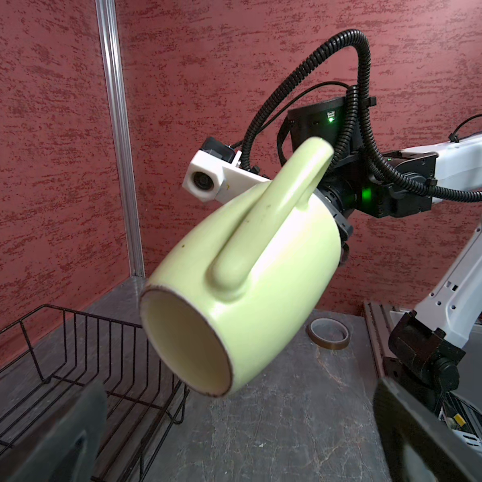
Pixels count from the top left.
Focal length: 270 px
Verify: TCP axis passes within 0.8cm of the pale green mug located at (235, 288).
A) No
B) Yes

A) No

Say the depth of the pale green mug located at (235, 288).
A) 7.0cm
B) 17.8cm
C) 11.2cm

C) 11.2cm

